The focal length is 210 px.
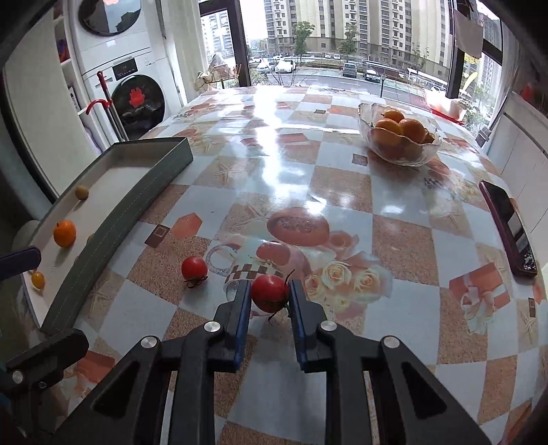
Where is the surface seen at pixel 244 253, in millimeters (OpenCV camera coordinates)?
(-19, 15, 166)

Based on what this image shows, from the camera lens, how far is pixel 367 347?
0.068 meters

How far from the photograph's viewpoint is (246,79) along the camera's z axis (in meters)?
1.398

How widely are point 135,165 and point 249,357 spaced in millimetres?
327

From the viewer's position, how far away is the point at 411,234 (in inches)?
6.30

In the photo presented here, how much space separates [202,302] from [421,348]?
16.4 cm

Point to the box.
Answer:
(113, 205)

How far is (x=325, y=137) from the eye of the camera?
275 millimetres

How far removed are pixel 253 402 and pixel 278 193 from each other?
179 millimetres

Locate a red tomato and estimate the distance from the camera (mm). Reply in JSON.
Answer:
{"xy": [270, 292], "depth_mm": 112}

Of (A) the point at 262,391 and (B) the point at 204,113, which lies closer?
(A) the point at 262,391

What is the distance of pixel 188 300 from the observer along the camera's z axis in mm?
145

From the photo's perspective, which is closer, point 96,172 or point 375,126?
point 375,126

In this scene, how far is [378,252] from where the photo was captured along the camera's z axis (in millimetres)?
154

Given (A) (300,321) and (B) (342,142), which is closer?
(A) (300,321)

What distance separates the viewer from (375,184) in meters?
0.204

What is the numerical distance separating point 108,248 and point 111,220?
1.15 inches

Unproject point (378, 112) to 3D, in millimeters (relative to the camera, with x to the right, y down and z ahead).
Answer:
(167, -185, 249)

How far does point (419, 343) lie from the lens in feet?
0.342
